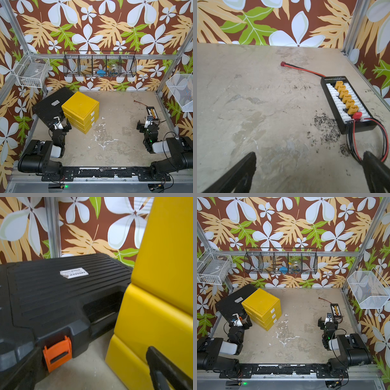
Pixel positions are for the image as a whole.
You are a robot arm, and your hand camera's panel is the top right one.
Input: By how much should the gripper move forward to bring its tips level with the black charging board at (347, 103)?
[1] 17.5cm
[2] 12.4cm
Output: [2] 12.4cm
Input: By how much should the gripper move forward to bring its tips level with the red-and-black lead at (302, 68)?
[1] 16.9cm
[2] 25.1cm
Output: [2] 25.1cm
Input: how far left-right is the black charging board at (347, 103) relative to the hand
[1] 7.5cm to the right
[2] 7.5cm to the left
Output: [1] 7.5cm to the right
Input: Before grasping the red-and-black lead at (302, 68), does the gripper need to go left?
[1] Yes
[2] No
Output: [1] Yes
